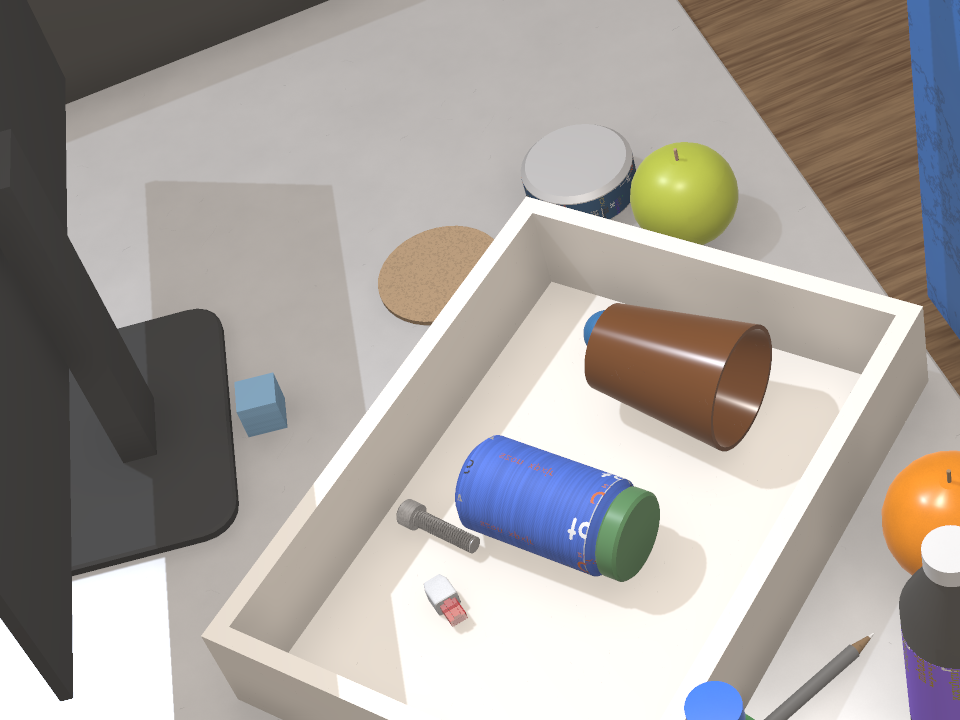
Estimate depth: the plug at (445, 599). (in meters) Roughly is fine. Tell me briefly.
Answer: Somewhere near 1.3 m.
From where this photo was taken, how far away is the monitor at (140, 401), in meters? Roughly is fine. Tell me briefly.
Answer: About 1.4 m.
Please tell me whether the bolt at (434, 526) or the surface at (528, 26) is farther from the camera. Tell me briefly.
Answer: the surface at (528, 26)
camera to the jar at (557, 508) distance pls
(in meters) Roughly is fine. Tell me briefly.
Answer: Looks like 1.2 m.
Checking: how far is the surface at (571, 643) from my camera right now, in meters? Roughly is fine. Tell me briefly.
Answer: Somewhere near 1.2 m.
Tell me the distance between the camera and the surface at (381, 401). (in meters) Roughly is fine. Tell me briefly.
Answer: 1.3 m, roughly.
Work out how far the surface at (779, 133) is from the camera's viewpoint. (in meters) Roughly is fine. Tell me briefly.
Answer: It's about 2.5 m away.
how far between the monitor at (140, 401) and the jar at (557, 508)
(in meters) Roughly is fine. Tell me briefly.
Answer: Roughly 0.3 m in a straight line.
